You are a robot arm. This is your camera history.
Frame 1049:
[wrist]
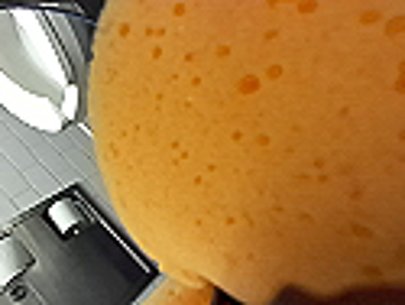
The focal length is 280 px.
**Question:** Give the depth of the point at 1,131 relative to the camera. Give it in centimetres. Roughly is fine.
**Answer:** 110cm or so.

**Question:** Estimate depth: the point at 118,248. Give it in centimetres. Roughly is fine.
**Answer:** The camera is 104cm from the point at 118,248.

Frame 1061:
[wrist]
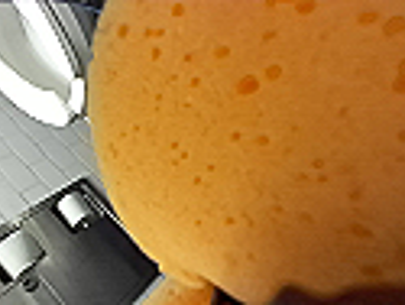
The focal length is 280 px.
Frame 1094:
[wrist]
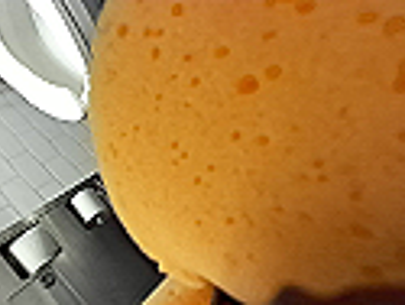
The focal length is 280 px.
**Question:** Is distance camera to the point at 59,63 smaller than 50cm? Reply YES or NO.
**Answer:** NO

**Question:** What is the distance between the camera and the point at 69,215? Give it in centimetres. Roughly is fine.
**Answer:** Its depth is about 99cm.

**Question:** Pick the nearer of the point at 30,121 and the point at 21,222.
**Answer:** The point at 21,222 is in front.

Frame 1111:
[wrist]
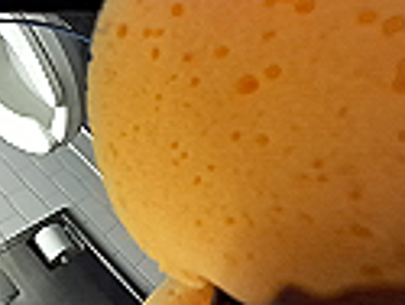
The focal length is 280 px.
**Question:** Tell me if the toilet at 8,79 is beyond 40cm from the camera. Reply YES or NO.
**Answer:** YES

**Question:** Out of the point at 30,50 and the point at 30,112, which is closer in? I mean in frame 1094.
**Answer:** Going with the point at 30,50.

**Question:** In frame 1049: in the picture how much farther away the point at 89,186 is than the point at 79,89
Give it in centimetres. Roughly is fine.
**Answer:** It's 48cm farther away.

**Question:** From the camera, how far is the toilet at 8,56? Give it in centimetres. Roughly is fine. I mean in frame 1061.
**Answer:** Depth: 78cm.

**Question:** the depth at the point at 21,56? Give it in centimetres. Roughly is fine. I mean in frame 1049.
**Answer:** The depth is 80cm.

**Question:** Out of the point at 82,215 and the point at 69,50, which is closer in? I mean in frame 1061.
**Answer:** The point at 69,50, it seems.

